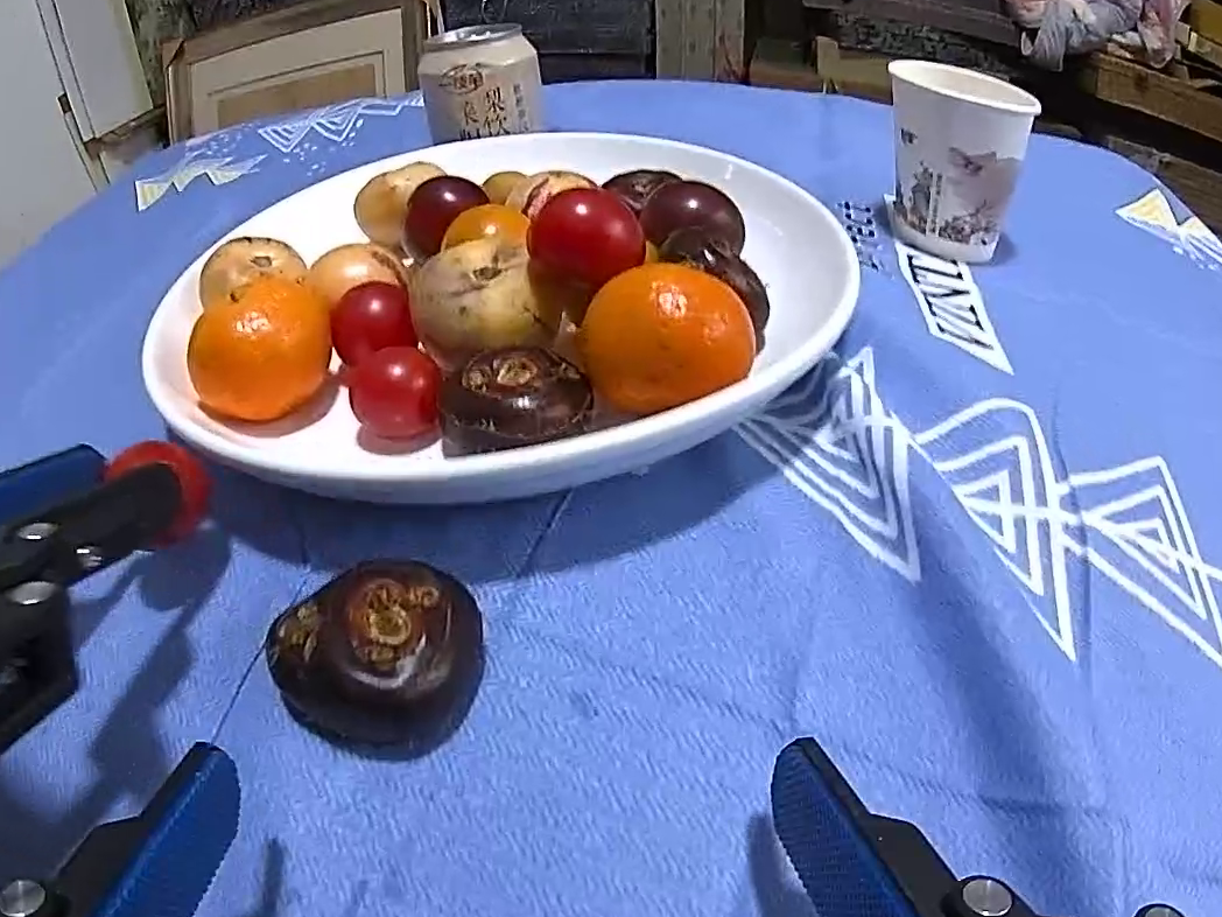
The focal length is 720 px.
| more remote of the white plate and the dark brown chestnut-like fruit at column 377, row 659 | white plate |
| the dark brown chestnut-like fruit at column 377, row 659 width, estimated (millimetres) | 49 |
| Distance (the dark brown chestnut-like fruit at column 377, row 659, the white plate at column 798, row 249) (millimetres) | 208 |
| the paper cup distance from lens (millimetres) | 214 |
